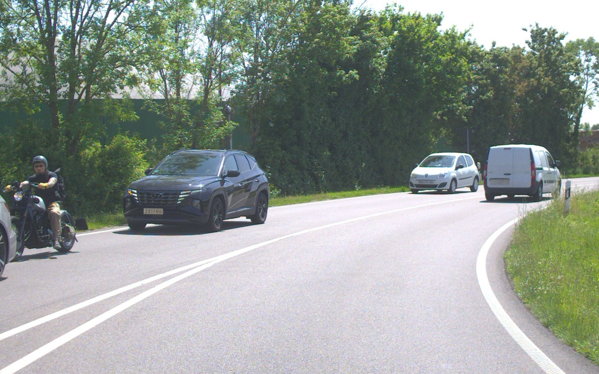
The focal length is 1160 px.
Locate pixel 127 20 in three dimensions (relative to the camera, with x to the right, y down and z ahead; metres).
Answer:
(-4.27, -4.11, 28.68)

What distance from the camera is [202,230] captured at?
2247 centimetres

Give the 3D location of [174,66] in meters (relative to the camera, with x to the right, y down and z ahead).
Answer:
(-3.30, -3.16, 30.56)

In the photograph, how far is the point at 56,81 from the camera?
2726 cm

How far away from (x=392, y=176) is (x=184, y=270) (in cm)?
3188

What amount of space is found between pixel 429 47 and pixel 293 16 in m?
7.29

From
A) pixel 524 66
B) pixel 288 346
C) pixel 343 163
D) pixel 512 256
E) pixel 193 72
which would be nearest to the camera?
pixel 288 346

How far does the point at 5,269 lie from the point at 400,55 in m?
34.0

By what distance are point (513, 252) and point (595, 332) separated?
8.06 m

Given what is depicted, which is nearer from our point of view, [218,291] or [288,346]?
[288,346]

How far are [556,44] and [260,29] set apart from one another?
107 ft

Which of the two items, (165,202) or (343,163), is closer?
(165,202)

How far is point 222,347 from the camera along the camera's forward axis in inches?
368

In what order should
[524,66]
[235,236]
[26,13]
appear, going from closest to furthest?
[235,236]
[26,13]
[524,66]

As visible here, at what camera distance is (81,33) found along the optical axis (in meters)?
28.1

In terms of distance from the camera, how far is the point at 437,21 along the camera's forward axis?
158ft

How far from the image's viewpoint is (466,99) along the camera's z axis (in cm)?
5152

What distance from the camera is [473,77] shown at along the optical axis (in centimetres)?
5183

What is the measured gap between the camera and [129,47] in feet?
104

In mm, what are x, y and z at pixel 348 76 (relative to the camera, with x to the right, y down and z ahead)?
(1795, -3982, 41883)

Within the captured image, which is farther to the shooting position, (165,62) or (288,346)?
(165,62)

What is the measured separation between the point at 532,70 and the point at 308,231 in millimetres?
39365

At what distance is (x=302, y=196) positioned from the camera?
3582cm
